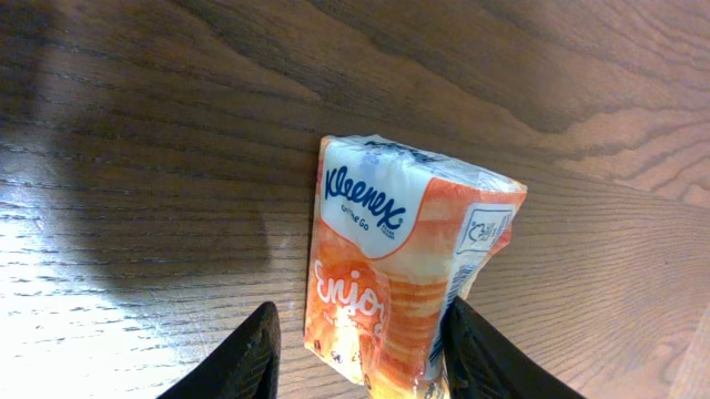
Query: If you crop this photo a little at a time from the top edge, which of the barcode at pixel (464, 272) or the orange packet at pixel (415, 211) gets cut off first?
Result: The orange packet.
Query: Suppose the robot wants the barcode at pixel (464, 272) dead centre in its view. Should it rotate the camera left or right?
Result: Right.
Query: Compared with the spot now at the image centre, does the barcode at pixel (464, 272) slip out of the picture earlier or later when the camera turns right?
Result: Later.
